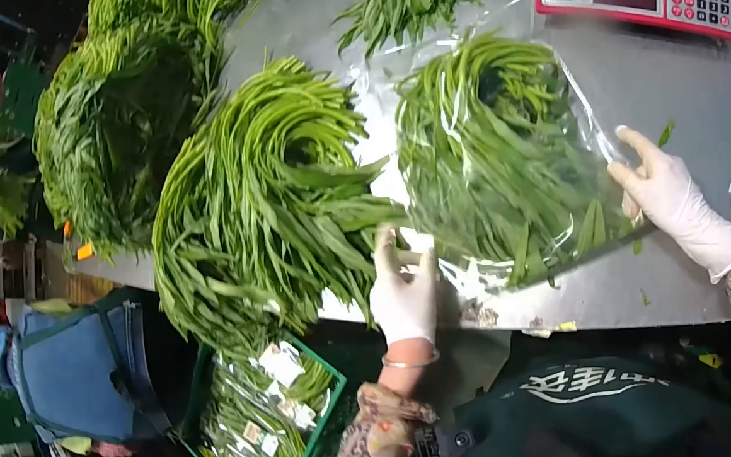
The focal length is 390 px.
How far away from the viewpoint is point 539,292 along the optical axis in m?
0.396

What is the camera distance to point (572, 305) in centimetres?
37.9

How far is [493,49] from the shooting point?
1.234 ft

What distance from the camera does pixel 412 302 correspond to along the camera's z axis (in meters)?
0.389

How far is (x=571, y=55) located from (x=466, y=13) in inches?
6.38

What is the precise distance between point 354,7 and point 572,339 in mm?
724

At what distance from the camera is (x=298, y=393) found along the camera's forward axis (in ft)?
2.642

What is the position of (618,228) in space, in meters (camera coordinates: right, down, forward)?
(0.251, 0.001, 0.328)

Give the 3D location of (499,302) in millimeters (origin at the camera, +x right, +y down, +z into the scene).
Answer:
(150, 86, 415)

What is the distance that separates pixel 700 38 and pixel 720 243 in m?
0.312

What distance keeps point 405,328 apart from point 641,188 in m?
0.272

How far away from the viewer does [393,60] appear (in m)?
0.515

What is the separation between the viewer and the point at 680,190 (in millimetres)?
253

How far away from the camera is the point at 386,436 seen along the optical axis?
34.8 cm

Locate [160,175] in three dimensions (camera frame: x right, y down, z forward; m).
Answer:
(-0.407, -0.097, 0.671)

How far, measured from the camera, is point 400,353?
38.8 centimetres
